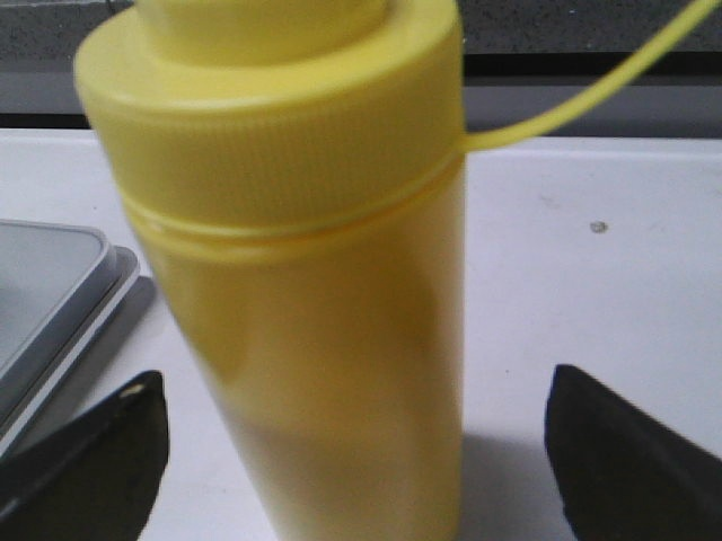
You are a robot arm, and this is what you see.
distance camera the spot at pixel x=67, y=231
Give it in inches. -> It's about 11.0 inches away.
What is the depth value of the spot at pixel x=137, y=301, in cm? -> Depth: 28.8 centimetres.
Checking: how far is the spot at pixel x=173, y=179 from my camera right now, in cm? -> 7.9 centimetres or so.
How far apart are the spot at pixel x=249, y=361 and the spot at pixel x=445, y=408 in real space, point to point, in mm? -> ~55 millimetres
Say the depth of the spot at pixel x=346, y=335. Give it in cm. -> 9.8 centimetres or so.
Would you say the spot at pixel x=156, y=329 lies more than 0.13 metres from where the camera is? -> yes
